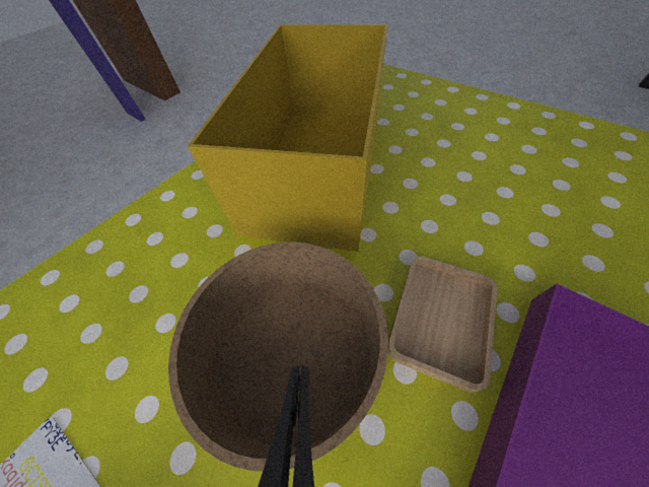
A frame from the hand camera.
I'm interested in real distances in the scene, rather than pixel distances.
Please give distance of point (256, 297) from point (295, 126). 28 cm
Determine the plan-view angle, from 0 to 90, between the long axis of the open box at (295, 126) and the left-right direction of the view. 79°
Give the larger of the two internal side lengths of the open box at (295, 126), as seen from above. 24 cm
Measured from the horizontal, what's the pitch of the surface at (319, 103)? 90°
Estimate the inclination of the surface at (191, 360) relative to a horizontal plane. 89°
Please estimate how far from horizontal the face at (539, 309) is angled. 90°
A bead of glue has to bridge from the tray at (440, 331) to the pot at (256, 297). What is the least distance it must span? 1 cm
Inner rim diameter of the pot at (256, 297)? 13 cm
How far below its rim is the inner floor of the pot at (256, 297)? 6 cm
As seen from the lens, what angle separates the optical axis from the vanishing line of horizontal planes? 56°
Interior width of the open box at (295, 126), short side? 13 cm
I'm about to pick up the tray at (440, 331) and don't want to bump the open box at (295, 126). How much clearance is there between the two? 5 cm
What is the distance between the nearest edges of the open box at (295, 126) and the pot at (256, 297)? 4 cm
